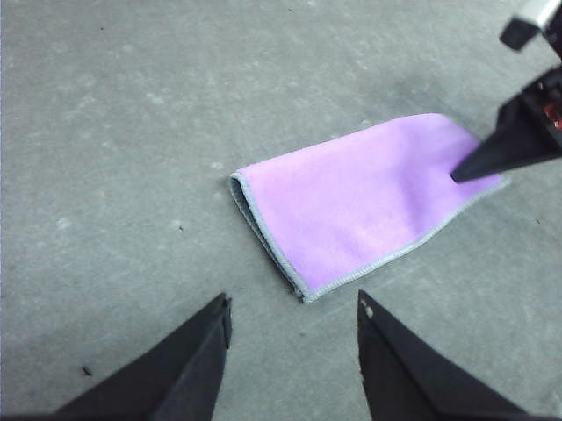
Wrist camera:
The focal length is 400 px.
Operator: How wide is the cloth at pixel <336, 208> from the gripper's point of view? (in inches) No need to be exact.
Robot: About 5 in.
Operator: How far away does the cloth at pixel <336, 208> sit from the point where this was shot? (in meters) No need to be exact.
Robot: About 0.35 m.
